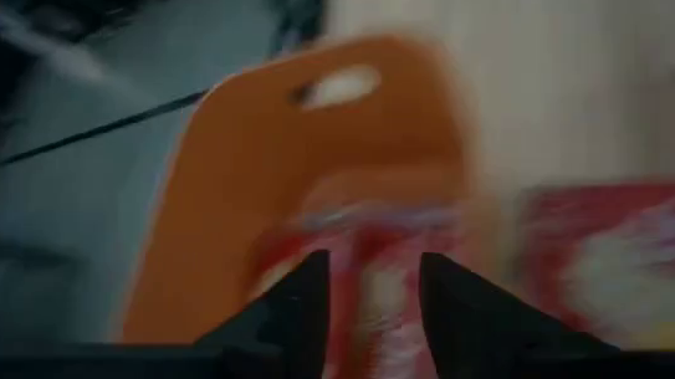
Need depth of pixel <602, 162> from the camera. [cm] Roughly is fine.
Somewhere near 22 cm.
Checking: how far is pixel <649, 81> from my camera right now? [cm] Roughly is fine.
22 cm, roughly.
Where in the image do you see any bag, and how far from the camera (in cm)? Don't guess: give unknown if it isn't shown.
<640, 260>, 19 cm
